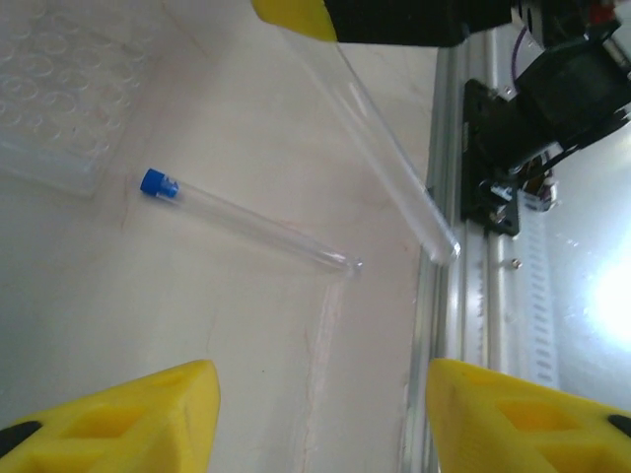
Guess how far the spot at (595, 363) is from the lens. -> About 37.8 centimeters.
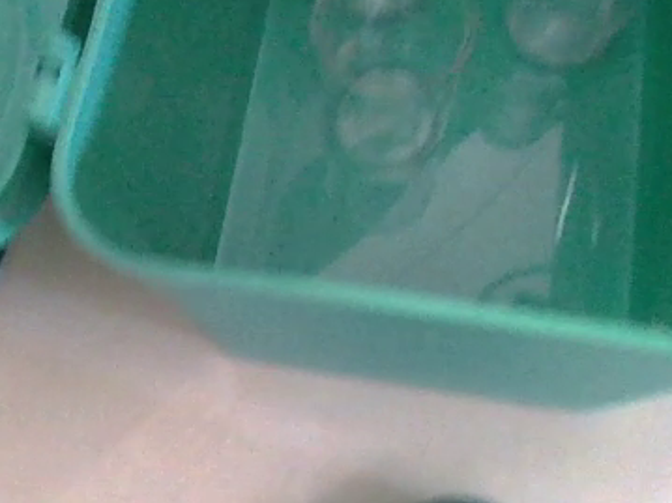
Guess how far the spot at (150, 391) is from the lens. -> About 24.9 centimeters.
